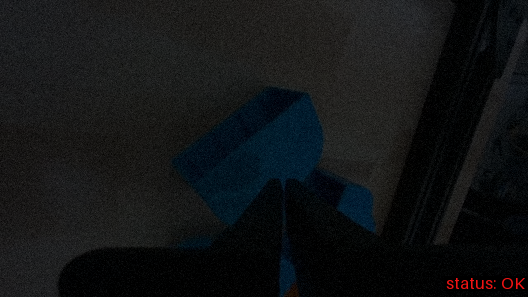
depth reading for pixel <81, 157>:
4 in
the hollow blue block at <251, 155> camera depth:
4 in
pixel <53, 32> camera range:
4 in
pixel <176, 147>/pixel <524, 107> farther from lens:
pixel <524, 107>
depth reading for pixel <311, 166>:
5 in
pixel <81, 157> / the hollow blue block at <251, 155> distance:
3 in
